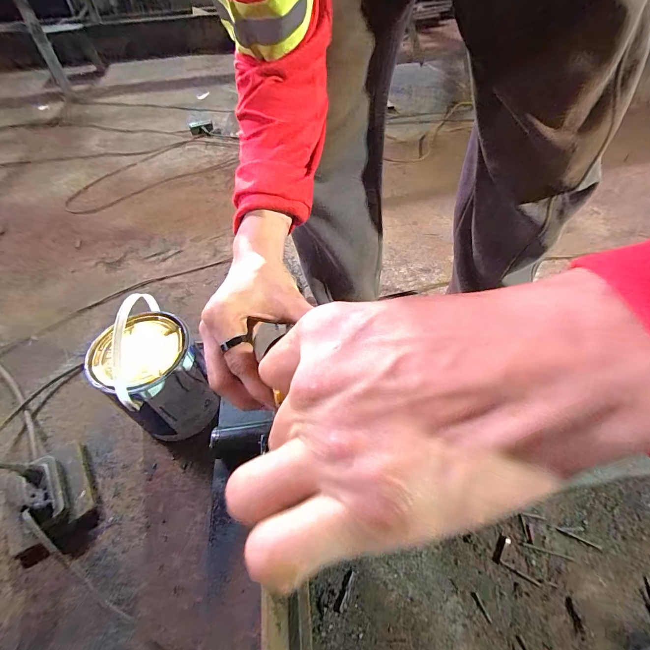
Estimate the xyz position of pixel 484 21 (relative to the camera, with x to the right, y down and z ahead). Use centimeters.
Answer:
(18.1, -34.5, 37.9)

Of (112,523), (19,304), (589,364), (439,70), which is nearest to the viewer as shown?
(589,364)

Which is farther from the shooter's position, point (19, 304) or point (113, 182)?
point (113, 182)

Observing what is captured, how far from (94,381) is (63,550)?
0.280 meters

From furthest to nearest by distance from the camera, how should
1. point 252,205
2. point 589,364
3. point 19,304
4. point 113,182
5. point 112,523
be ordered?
point 113,182 → point 19,304 → point 112,523 → point 252,205 → point 589,364

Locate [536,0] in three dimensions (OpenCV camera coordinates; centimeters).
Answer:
(21.0, -32.1, 33.1)

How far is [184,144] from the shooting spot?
1513mm

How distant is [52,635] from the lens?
474 millimetres

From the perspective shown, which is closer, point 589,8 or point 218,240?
point 589,8

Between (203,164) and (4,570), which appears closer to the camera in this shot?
(4,570)

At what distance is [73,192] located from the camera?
51.22 inches

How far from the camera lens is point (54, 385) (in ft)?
2.413

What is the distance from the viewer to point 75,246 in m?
1.064

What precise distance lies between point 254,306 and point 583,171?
0.464 metres

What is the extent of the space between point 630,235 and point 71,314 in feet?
5.502

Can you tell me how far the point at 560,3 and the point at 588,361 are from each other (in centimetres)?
44.1

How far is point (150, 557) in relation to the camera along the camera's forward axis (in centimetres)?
54.0

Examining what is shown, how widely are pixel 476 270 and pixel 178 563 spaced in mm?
727

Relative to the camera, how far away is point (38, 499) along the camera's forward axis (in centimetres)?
54.9

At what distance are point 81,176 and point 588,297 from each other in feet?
5.823

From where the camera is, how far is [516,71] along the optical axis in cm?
37.1

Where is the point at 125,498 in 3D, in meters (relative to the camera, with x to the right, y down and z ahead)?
(-0.354, 0.308, 0.591)

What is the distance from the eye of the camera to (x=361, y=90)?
1.365 feet
